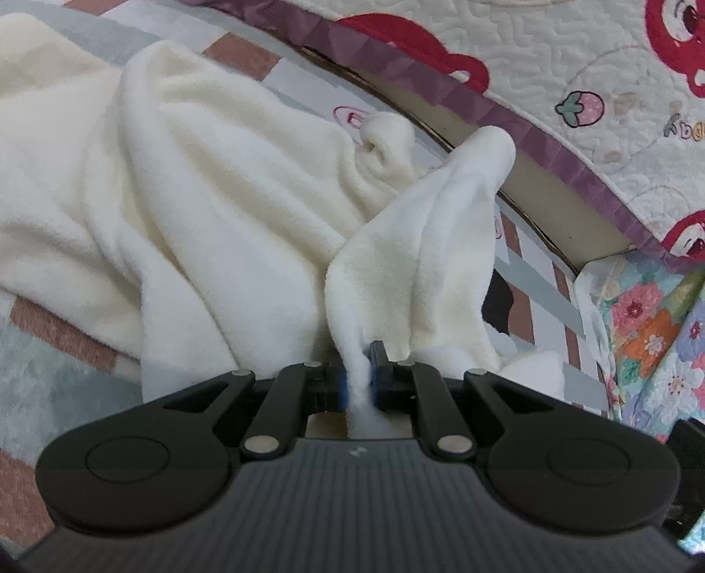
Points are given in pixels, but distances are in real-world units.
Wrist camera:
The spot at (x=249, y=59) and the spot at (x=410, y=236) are 25 cm apart.
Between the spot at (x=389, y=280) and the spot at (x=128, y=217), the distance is 14 cm.
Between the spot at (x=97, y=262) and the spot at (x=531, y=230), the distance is 60 cm.
